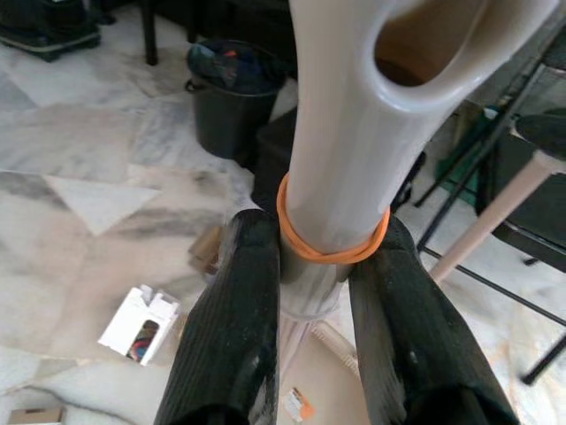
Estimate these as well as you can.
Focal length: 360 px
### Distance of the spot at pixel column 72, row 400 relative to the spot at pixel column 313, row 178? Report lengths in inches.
33.3 in

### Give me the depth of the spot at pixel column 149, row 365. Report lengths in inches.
30.0 in

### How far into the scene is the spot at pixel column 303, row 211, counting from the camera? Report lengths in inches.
2.7 in

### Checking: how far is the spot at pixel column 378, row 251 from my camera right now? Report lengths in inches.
2.9 in

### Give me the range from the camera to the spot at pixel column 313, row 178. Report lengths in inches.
2.6 in

